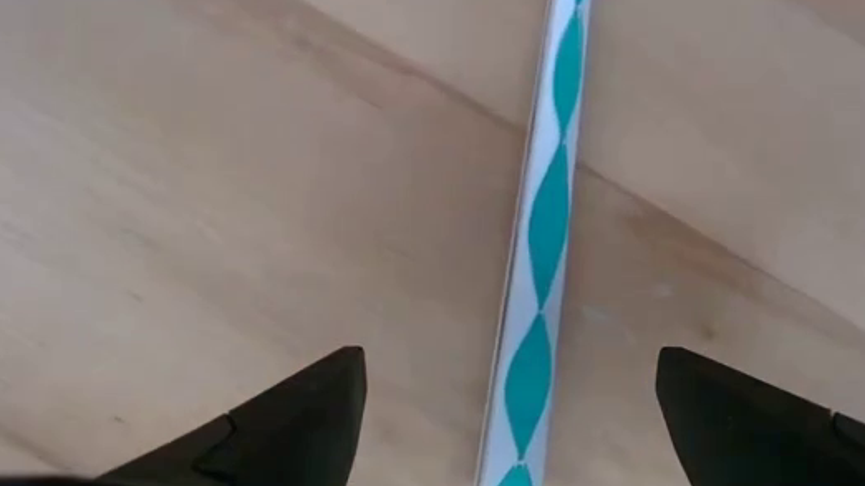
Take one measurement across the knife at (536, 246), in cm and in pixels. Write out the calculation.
Physical size ≈ 1.1 cm
Opposite edges: (513, 244), (567, 250)
Size in the image = √((567 - 513)² + (250 - 244)²) = 54 px
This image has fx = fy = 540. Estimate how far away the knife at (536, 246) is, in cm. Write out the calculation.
Distance from the camera = focal length · physical size / size in the image = 540 · 1.1 / 54 = 11.0 cm
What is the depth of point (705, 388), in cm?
8.9
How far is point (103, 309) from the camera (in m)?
0.13
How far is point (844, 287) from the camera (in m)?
0.12
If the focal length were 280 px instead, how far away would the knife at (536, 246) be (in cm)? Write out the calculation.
Distance from the camera = focal length · physical size / size in the image = 280 · 1.1 / 54 = 5.7 cm
